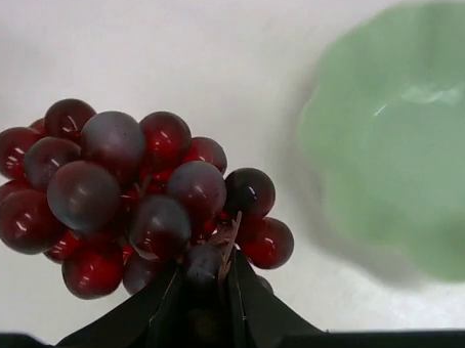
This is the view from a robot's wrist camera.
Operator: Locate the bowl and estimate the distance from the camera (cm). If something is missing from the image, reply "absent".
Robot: (427,134), 35 centimeters
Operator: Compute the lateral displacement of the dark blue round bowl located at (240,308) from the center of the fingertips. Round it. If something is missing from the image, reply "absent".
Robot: absent
